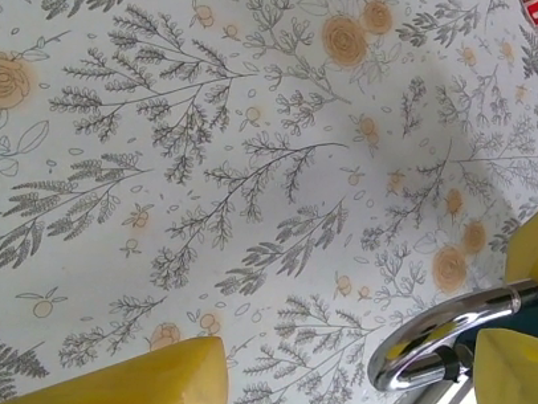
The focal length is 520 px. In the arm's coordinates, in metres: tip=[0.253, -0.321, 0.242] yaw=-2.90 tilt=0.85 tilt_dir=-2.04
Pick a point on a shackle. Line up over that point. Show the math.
Shackle: pixel (444, 337)
Spot straight below the gripper: (99, 289)
Gap right in the picture: about 0.023 m
Gap up in the picture: about 0.002 m
Picture right, in the arm's axes = (cos(yaw), sin(yaw)) = (cos(-2.90), sin(-2.90)) = (-0.971, -0.239)
Picture up, in the arm's axes = (-sin(yaw), cos(yaw)) = (0.239, -0.971)
Move = gap right * picture right + gap up * picture up = 0.023 * (-0.971, -0.239) + 0.002 * (0.239, -0.971) = (-0.022, -0.007) m
Goal = tip + move = (0.253, -0.321) + (-0.022, -0.007) = (0.231, -0.328) m
Length of the move = sqrt((-0.022)^2 + (-0.007)^2) = 0.023 m
Lined up already (within 0.02 m)? 0.023 >= 0.02, so no
